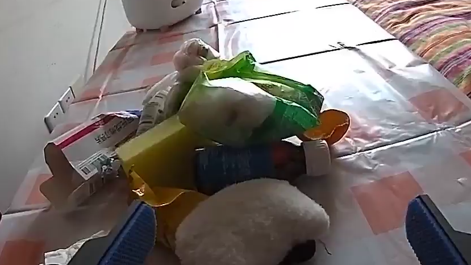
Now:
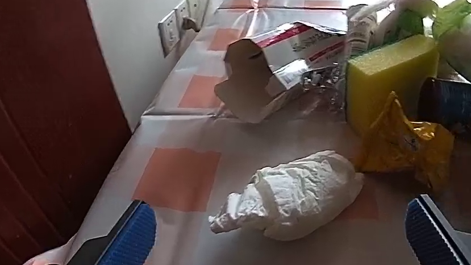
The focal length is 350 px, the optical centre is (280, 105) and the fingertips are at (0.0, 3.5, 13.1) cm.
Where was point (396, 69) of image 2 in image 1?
[152, 150]
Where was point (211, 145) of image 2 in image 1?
[40, 235]
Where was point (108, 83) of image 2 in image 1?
out of view
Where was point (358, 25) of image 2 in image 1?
[146, 107]
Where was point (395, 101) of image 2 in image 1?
[142, 182]
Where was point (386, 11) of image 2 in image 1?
[171, 86]
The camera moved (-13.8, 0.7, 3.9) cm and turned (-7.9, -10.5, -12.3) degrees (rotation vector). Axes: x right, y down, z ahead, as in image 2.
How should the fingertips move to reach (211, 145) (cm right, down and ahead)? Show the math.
Same point in image 1: (40, 235)
Lens distortion: too large to triangulate
Depth by eye ≈ 26.7 cm
Right of the camera ≈ -5.4 cm
Down from the camera ≈ 3.2 cm
From the fingertips = (right, down, depth) - fingertips = (-5.4, 3.2, 26.7) - (0.0, 3.5, 13.1) = (-5.4, -0.3, 13.6) cm
Would the fingertips close on that exact spot? no
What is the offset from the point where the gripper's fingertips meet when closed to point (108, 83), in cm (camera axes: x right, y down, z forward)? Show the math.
Same point in image 1: out of view, so can't triangulate
Depth by eye ≈ 32.5 cm
Right of the camera ≈ -17.5 cm
Down from the camera ≈ -2.2 cm
From the fingertips = (right, down, depth) - fingertips = (-17.5, -2.2, 32.5) - (0.0, 3.5, 13.1) = (-17.5, -5.7, 19.4) cm
Would the fingertips close on that exact spot? no
